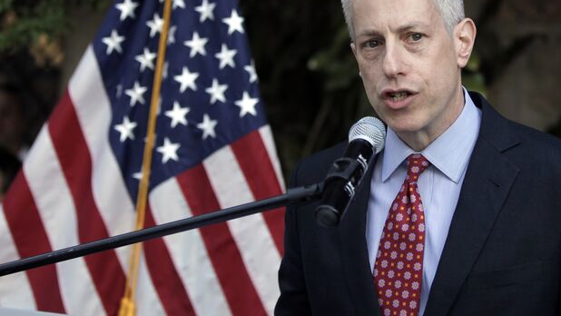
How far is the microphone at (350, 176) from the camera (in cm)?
302.7
